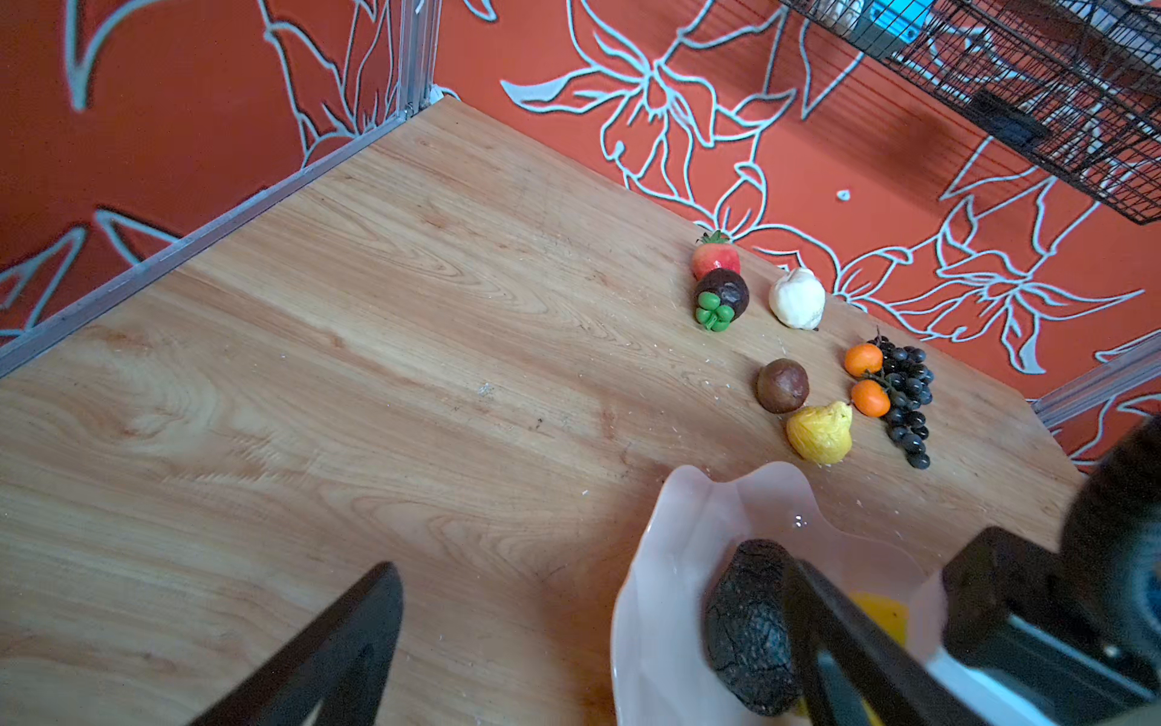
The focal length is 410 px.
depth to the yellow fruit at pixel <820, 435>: 383 mm.
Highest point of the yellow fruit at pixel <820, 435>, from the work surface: 57 mm.
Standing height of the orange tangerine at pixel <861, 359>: 36 mm.
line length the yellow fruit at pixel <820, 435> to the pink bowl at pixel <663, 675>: 256 mm.
